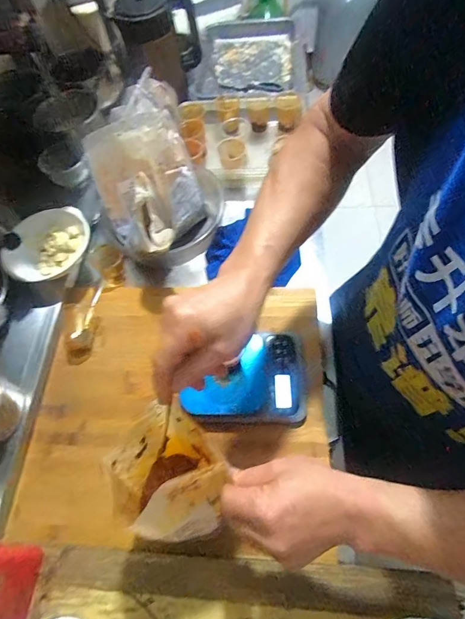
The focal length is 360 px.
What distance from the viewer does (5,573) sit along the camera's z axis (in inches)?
17.07

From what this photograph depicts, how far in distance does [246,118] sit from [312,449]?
0.726 meters

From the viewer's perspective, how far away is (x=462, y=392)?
11.28 inches

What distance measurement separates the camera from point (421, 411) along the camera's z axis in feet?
1.242

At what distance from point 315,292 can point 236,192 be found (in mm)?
310

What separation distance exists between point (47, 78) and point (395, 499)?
3.380 ft

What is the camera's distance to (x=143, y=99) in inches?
31.22

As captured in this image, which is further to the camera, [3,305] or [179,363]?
[3,305]

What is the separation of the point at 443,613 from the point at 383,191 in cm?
56.9

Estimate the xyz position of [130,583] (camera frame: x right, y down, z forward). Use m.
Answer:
(-0.135, 0.363, 0.485)

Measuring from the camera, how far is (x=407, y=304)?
0.314 m

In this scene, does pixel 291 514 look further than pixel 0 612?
No

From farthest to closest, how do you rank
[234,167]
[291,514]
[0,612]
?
[234,167], [0,612], [291,514]

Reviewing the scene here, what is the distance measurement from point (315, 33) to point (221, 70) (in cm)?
104.9

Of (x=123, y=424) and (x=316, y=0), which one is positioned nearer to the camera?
(x=123, y=424)

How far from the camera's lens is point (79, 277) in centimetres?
72.3

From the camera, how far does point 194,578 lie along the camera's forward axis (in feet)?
1.595

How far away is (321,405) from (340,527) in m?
0.273

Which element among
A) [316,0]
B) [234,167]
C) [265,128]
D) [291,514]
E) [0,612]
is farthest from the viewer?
[316,0]

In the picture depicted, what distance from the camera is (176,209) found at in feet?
2.274

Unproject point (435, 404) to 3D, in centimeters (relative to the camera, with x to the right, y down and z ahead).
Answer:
(19.3, 9.0, 34.7)

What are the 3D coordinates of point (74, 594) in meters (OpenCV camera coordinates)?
(-0.209, 0.376, 0.482)

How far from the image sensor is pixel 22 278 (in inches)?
26.53
